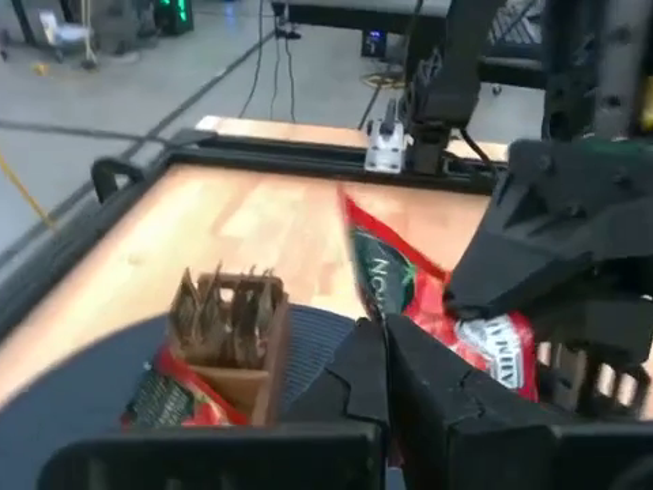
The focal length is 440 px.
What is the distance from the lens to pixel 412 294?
12.9cm

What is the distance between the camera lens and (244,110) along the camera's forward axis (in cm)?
297.3

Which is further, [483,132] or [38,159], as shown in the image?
[483,132]

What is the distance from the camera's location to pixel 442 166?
610 mm

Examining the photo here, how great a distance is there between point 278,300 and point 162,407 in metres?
0.122

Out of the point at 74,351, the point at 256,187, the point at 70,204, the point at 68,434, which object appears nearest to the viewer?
the point at 68,434

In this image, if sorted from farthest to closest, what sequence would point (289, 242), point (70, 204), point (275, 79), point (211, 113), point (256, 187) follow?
1. point (275, 79)
2. point (211, 113)
3. point (70, 204)
4. point (256, 187)
5. point (289, 242)

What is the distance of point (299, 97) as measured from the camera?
321.0 centimetres

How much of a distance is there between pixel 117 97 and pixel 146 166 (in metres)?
2.905

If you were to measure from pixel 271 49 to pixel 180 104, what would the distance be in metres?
1.511

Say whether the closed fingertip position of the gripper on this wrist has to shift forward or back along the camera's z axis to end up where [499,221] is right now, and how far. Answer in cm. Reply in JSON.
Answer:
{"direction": "forward", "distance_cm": 4.0}

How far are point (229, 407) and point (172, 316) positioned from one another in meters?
0.073

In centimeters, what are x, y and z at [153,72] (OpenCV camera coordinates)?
(-136.5, -135.6, 349.8)

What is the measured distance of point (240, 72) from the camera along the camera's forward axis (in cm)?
361.4

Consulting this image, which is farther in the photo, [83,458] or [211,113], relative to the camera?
[211,113]

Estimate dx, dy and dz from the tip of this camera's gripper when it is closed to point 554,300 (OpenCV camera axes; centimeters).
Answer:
(6.5, -0.1, 3.8)

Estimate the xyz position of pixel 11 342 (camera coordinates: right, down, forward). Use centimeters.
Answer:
(-27.2, 8.4, 38.3)

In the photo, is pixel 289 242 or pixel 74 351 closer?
pixel 74 351

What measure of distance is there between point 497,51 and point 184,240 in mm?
780

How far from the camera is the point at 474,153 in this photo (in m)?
0.674

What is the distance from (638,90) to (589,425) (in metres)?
0.151

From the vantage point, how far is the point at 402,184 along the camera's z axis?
60.6 centimetres

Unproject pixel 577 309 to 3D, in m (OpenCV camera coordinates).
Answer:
(0.089, 0.023, 0.152)

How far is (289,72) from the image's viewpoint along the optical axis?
3.624 metres

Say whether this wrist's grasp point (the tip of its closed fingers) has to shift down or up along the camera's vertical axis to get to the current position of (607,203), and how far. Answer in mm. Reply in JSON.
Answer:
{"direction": "up", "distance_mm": 34}

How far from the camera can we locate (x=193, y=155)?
0.636m

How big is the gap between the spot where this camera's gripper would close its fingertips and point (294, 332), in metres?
0.296
